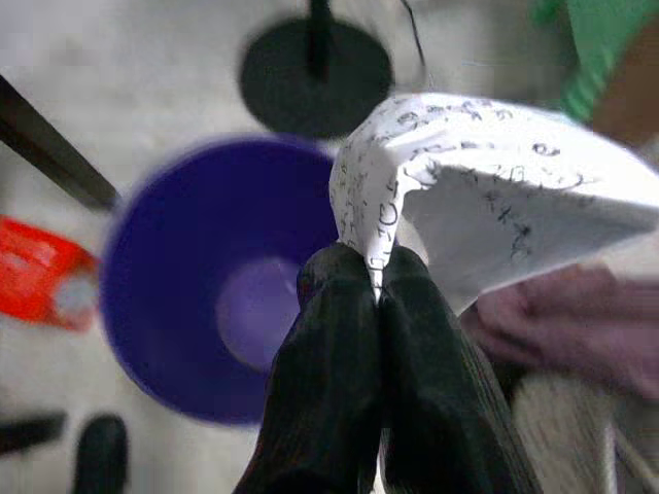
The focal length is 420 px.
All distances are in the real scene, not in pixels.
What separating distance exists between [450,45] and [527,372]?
66.1 centimetres

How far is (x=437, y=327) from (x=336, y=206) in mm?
51

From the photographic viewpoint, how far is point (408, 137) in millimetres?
78

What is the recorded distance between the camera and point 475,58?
82.5 cm

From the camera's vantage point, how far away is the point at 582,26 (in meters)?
0.737

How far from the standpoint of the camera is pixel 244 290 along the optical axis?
2.097ft

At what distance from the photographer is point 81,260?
0.553 m

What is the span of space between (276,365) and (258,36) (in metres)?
0.839

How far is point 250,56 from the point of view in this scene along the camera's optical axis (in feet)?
2.518

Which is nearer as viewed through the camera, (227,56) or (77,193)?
(77,193)

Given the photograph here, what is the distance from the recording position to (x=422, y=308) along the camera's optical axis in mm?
66

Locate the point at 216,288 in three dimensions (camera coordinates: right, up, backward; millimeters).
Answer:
(-163, -63, -605)

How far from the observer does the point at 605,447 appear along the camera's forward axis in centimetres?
31.3

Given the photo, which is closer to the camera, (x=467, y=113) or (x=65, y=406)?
(x=467, y=113)

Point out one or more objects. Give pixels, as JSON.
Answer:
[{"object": "open purple bin", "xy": [207, 278]}]

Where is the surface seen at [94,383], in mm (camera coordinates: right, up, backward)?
(-342, -201, -606)

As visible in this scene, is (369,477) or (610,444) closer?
(369,477)

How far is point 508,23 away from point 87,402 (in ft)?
3.365
